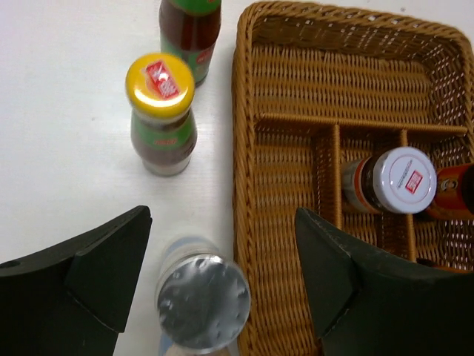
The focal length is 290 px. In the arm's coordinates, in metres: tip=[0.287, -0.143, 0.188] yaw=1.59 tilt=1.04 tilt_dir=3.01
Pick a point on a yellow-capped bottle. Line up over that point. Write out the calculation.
Yellow-capped bottle: at (160, 81)
Spot straight below the gripper: (188, 218)
Error right in the image ≈ -0.033 m
Error up in the image ≈ 0.063 m
Image right, in the arm's axes = (cos(yaw), sin(yaw)) = (cos(1.59), sin(1.59)) = (-0.019, 1.000)
Image up, in the arm's axes = (-sin(yaw), cos(yaw)) = (-1.000, -0.019)
Move = error right × image right + error up × image up = -0.033 × (-0.019, 1.000) + 0.063 × (-1.000, -0.019) = (-0.062, -0.034) m
New position = tip + move = (0.287, -0.143) + (-0.062, -0.034) = (0.225, -0.177) m
Distance to move = √((-0.062)² + (-0.034)²) = 0.071 m
Lined up before the move (within 0.02 m)? 0.071 ≥ 0.02, so no
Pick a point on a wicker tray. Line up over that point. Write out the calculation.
Wicker tray: at (336, 85)
Spot straight below the gripper: (188, 218)
Error right in the image ≈ 0.181 m
Error up in the image ≈ 0.167 m
Image right, in the arm's axes = (cos(yaw), sin(yaw)) = (cos(1.59), sin(1.59)) = (-0.019, 1.000)
Image up, in the arm's axes = (-sin(yaw), cos(yaw)) = (-1.000, -0.019)
Move = error right × image right + error up × image up = 0.181 × (-0.019, 1.000) + 0.167 × (-1.000, -0.019) = (-0.170, 0.178) m
New position = tip + move = (0.287, -0.143) + (-0.170, 0.178) = (0.117, 0.035) m
Distance to move = √((-0.170)² + 0.178²) = 0.246 m
Lined up before the move (within 0.02 m)? 0.246 ≥ 0.02, so no
